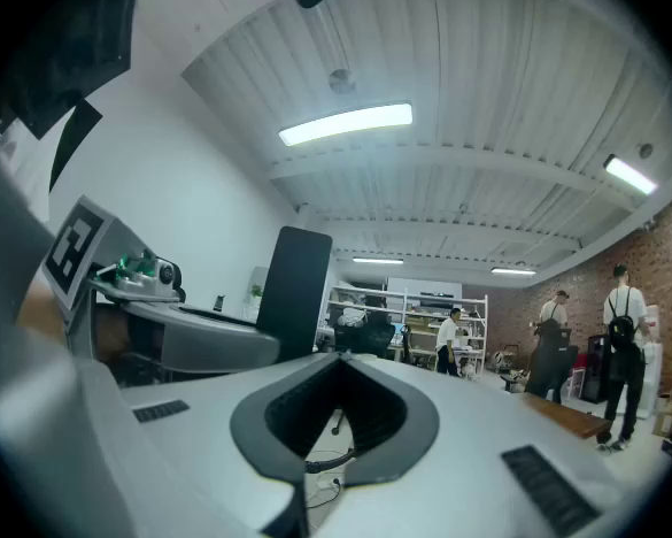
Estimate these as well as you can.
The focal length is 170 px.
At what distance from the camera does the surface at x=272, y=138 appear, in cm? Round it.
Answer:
171 cm
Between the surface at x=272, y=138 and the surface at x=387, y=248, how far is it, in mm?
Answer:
3201 mm
